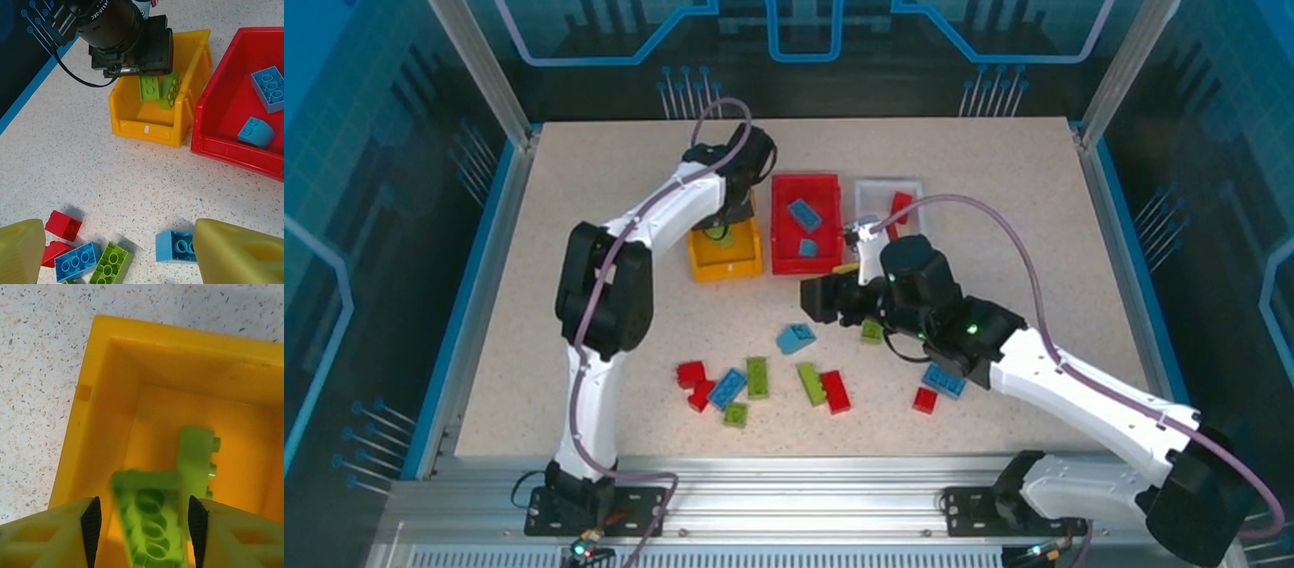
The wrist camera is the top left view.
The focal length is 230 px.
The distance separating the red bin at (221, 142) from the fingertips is 22.9 cm.
